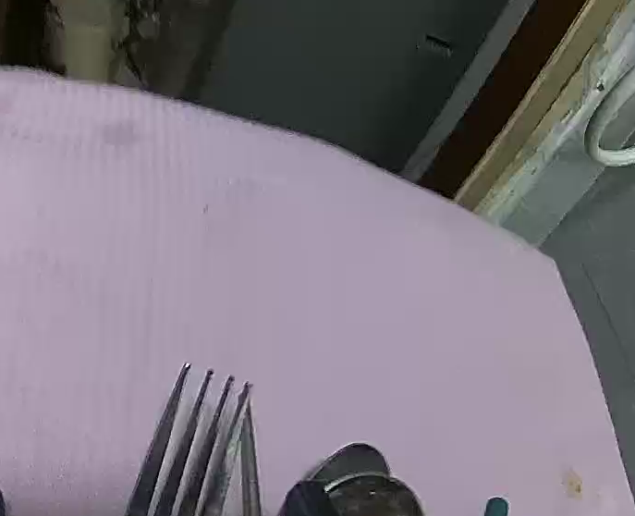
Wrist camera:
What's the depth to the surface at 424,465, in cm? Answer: I'd say 17.9 cm.
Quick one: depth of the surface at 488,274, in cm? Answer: Depth: 27.0 cm.
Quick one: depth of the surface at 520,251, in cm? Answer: About 30.6 cm.
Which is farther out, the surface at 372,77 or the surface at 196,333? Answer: Farther: the surface at 372,77
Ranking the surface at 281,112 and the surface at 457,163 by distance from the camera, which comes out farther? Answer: the surface at 281,112
